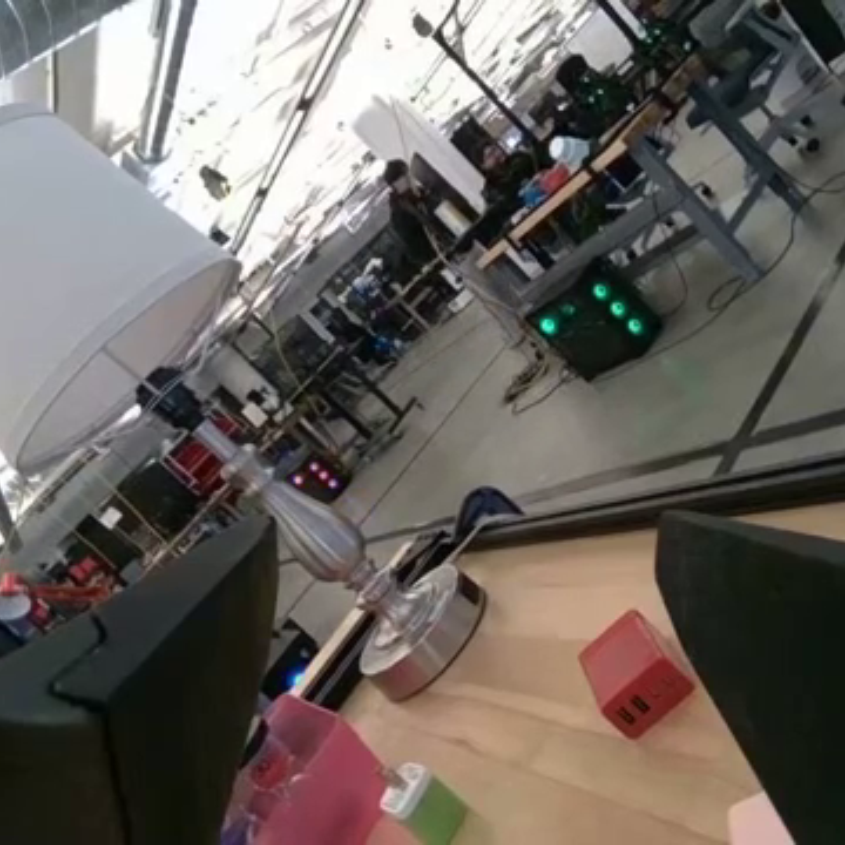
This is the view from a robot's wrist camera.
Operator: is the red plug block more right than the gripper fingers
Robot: Yes.
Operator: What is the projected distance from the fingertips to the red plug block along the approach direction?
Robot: About 8.8 inches.
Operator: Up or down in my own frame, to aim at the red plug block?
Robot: Down.
